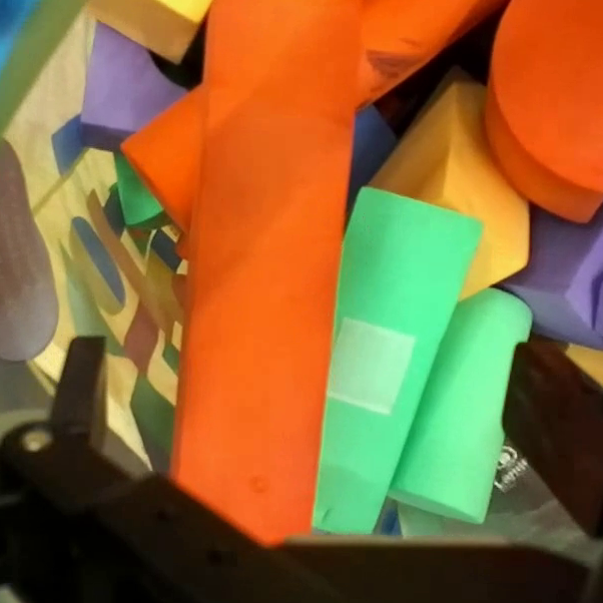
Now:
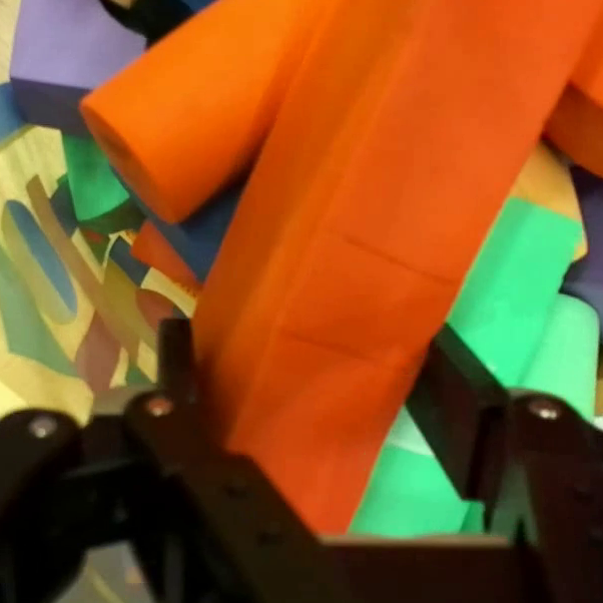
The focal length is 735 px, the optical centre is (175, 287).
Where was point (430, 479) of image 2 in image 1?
[393, 440]
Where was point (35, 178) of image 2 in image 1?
[92, 192]
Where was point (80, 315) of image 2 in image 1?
[128, 304]
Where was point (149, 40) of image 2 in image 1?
[185, 93]
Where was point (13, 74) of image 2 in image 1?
[81, 120]
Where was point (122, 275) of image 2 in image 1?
[161, 264]
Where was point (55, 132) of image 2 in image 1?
[108, 153]
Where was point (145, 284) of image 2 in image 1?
[180, 270]
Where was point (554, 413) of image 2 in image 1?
on the gripper
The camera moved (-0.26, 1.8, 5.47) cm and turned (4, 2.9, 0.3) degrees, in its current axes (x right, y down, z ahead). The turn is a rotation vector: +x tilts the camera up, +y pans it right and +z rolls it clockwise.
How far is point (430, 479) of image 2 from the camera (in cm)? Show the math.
Same point in image 1: (393, 440)
Lens distortion: small
With the camera's turn undone = (393, 440) rotated by (-4, -2.9, -0.3) degrees = (357, 491)
Shift in x = 357 - 430 = -73 px
Pixels from centre = 357 - 175 = 182 px
Depth = (focal length * move right - pixels from centre * move ahead) / shift = (735 * (-0.26) - 182 * 5.47) / (-73) = (-191.1 - 995.54) / (-73) = -1186.64 / (-73) = 16.3 cm
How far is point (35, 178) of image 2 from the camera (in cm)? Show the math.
Same point in image 1: (92, 192)
Lens distortion: small
With the camera's turn undone = (92, 192) rotated by (-4, -2.9, -0.3) degrees = (54, 244)
Shift in y = 244 - 178 = 66 px
Pixels from centre = 244 - 287 = -43 px
Depth = (focal length * move down - pixels from centre * move ahead) / shift = (735 * 1.8 - (-43) * 5.47) / 66 = (1323 - (-235.21)) / 66 = 1558.21 / 66 = 23.6 cm
